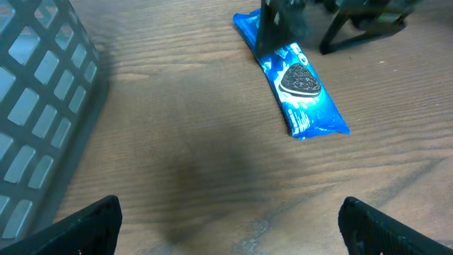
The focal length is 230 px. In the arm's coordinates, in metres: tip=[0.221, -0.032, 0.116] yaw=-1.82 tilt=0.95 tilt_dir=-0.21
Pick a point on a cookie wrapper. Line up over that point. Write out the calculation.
Cookie wrapper: at (313, 117)
Going straight down, the gripper lands at: (233, 231)
Offset right in the picture ≈ 0.081 m
Offset up in the picture ≈ 0.102 m
Picture right, in the arm's axes = (cos(yaw), sin(yaw)) = (cos(-1.82), sin(-1.82)) = (-0.247, -0.969)
Picture up, in the arm's axes = (-sin(yaw), cos(yaw)) = (0.969, -0.247)
Move = offset right · picture right + offset up · picture up = 0.081 · (-0.247, -0.969) + 0.102 · (0.969, -0.247) = (0.079, -0.104) m
Goal = tip + move = (0.221, -0.032) + (0.079, -0.104) = (0.300, -0.136) m
Length of the move = √(0.079² + (-0.104)²) = 0.131 m
Lined up to begin with (within 0.02 m)? 0.131 ≥ 0.02, so no
